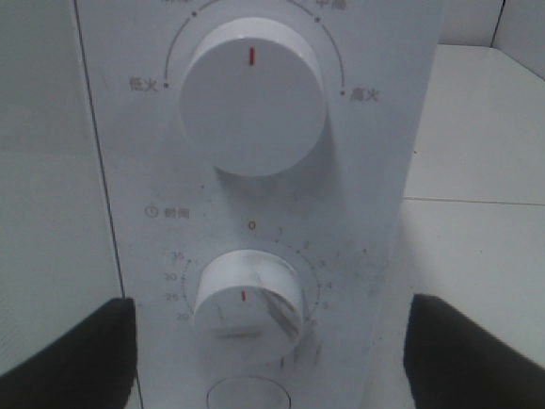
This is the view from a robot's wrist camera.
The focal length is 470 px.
| planar end effector move to the smooth white round plastic knob at (x=253, y=107) | 4 mm left, 54 mm up |
| the round button at (x=245, y=402) gripper-relative location | 10 mm left, 77 mm down, 57 mm forward |
| remaining stroke from fingertips to the white dial knob at (x=248, y=308) | 28 mm |
| fingertips to the smooth white round plastic knob at (x=253, y=107) along approach axis | 15 mm |
